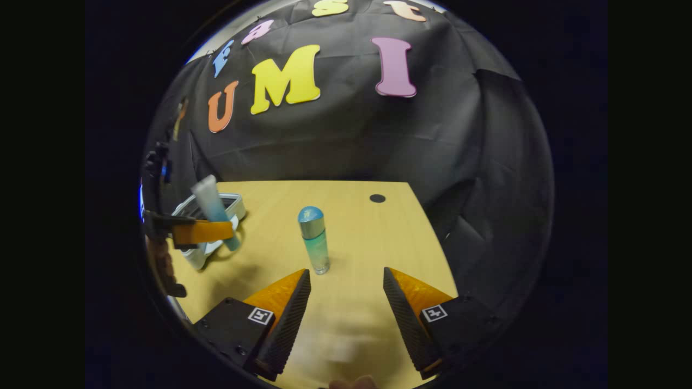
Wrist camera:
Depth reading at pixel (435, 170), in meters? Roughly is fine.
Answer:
0.74 m
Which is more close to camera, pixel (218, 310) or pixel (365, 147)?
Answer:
pixel (218, 310)
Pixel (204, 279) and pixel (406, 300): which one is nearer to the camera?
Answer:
pixel (406, 300)
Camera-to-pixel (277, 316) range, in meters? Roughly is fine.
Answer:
0.07 m
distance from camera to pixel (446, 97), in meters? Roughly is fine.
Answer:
0.56 m
